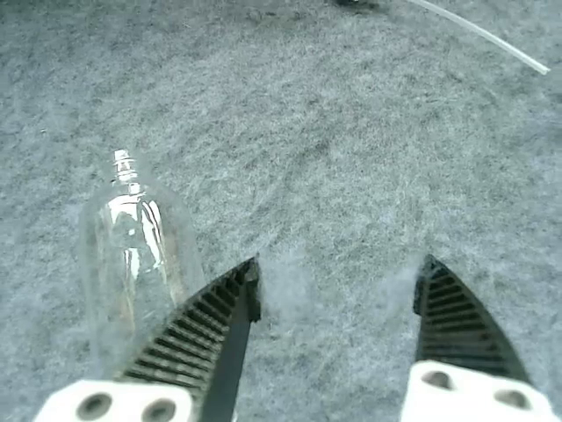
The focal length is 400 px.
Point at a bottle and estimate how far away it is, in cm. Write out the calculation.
Location: (139, 254)
Opposite edges: (82, 267), (198, 255)
Span in the image = √((198 − 82)² + (267 − 255)²) = 117 px
Physical span ≈ 5.1 cm
Depth = focal length × physical span ÷ span in the image = 400 × 5.1 ÷ 117 = 17.4 cm
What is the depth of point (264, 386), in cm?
14.9
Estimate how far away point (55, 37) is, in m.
0.23
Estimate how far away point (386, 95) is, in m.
0.20
